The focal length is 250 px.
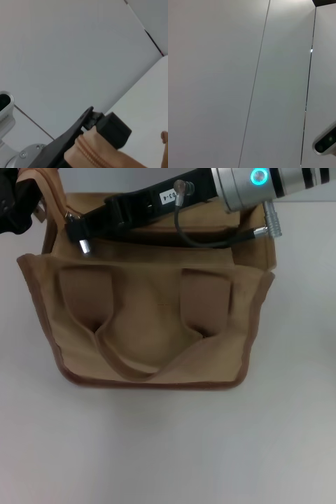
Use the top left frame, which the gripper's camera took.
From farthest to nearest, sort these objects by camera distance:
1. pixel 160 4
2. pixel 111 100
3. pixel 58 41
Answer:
pixel 111 100
pixel 58 41
pixel 160 4

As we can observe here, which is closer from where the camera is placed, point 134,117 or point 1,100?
point 1,100

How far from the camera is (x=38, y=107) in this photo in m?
0.689

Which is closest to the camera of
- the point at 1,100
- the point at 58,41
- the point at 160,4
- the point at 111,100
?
the point at 1,100

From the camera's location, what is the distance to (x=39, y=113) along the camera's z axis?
2.277ft

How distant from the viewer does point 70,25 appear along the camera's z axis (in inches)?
26.34

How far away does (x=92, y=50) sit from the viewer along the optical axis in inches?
27.71

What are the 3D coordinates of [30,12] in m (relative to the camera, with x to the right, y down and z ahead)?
(-0.131, -0.174, 0.627)

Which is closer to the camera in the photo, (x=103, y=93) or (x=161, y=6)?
(x=161, y=6)

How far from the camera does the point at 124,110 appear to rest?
68.2cm

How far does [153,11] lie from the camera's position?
641 mm

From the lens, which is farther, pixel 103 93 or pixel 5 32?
pixel 103 93

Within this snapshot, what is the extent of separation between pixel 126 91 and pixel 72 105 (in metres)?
0.170

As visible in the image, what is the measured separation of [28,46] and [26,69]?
0.058m

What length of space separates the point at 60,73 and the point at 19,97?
0.124 meters

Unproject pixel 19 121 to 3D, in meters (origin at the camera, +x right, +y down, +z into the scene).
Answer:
(-0.171, 0.099, 0.680)

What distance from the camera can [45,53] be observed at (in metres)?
0.662

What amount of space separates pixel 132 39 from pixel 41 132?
1.214 feet

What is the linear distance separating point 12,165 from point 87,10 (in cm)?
49.0

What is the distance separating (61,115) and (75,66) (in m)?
0.144

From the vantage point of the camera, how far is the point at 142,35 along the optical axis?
29.21 inches

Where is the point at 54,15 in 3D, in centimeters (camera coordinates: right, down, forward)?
(-7.3, -17.2, 64.9)

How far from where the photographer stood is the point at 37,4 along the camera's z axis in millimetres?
629
